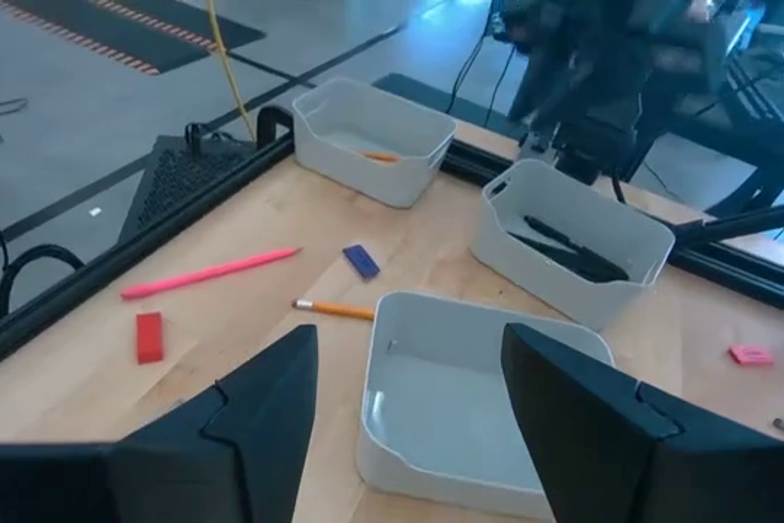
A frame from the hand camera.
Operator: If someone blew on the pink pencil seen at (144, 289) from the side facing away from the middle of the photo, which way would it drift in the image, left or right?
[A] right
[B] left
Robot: [A]
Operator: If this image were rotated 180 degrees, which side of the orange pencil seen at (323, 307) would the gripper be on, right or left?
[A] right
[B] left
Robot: [B]
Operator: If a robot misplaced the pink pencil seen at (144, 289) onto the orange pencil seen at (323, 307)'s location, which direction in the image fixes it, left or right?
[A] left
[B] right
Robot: [A]
